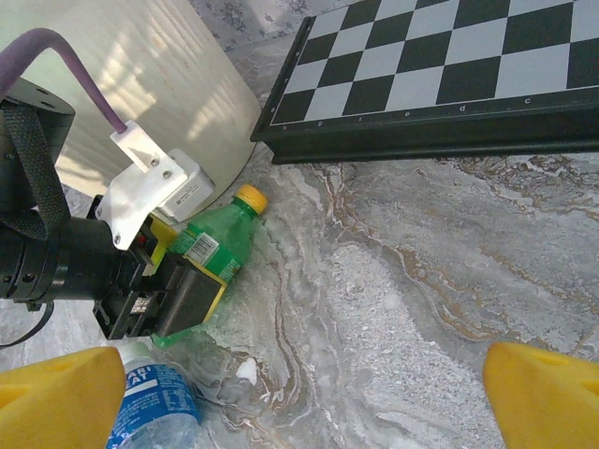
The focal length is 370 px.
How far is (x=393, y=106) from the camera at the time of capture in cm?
28.9

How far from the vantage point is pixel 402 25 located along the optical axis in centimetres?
33.1

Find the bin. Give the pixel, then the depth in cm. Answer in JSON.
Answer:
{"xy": [159, 84], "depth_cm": 31.5}

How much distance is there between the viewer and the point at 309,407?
25.2 centimetres

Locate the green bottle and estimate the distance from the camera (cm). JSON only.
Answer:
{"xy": [213, 245], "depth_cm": 30.7}

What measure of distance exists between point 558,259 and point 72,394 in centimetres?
24.9

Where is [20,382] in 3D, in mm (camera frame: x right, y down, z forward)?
(-56, 31, 72)

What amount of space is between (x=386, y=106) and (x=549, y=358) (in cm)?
24.8

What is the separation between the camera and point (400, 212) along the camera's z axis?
28.9 cm

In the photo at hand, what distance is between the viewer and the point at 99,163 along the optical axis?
32.9cm

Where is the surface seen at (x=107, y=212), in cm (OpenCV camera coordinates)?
(-13.3, -0.8, 25.0)

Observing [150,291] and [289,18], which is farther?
[289,18]

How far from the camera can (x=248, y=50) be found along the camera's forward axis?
0.555 m

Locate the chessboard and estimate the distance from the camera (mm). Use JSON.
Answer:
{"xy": [440, 65], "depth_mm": 284}

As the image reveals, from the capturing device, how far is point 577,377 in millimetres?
70

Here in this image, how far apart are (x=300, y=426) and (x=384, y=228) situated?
0.510 ft

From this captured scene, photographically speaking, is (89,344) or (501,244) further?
(89,344)

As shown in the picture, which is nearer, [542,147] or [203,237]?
[542,147]

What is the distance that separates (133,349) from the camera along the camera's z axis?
0.310 meters
